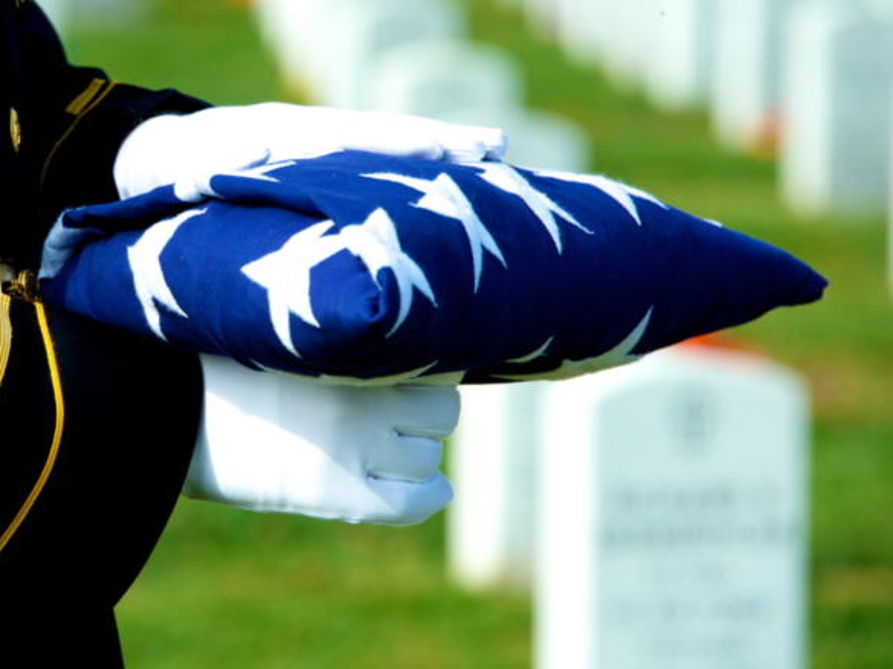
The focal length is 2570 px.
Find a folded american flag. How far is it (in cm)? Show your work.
Location: (414, 268)
Opposite edges: (48, 261), (823, 280)
Apparent size = sqrt((823 - 48)^2 + (280 - 261)^2) = 775 px
Real size ≈ 39.6 cm
Distance from the camera = focal length * real size / apparent size = 2570 * 39.6 / 775 = 131.3 cm
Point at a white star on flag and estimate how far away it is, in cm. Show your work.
Location: (591, 362)
Opposite edges: (492, 376), (640, 341)
Apparent size = sqrt((640 - 492)^2 + (376 - 341)^2) = 152 px
Real size ≈ 8.3 cm
Distance from the camera = focal length * real size / apparent size = 2570 * 8.3 / 152 = 140.3 cm
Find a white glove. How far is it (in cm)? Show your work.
Location: (283, 139)
Opposite edges: (118, 155), (499, 130)
Apparent size = sqrt((499 - 118)^2 + (155 - 130)^2) = 382 px
Real size ≈ 21.1 cm
Distance from the camera = focal length * real size / apparent size = 2570 * 21.1 / 382 = 142.0 cm
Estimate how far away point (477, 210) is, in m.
1.302
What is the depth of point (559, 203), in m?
1.350
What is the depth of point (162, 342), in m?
1.369
